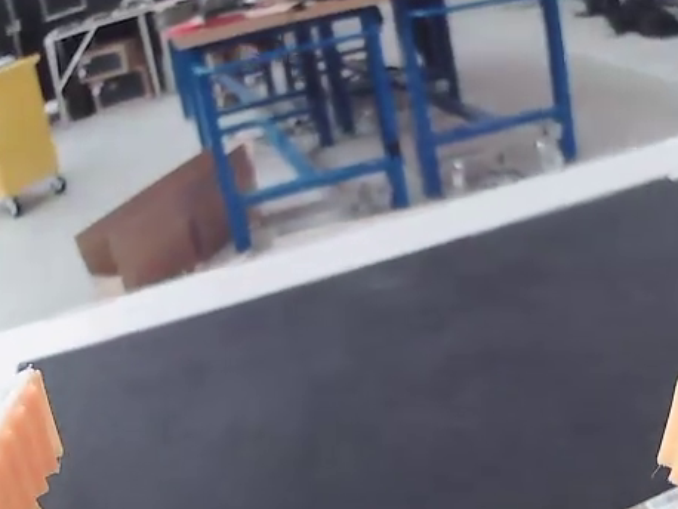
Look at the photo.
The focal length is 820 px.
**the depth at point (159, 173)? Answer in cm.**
Approx. 499.6 cm.

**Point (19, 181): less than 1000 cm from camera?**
Yes.

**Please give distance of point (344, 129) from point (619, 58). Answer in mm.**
Approx. 2305 mm.

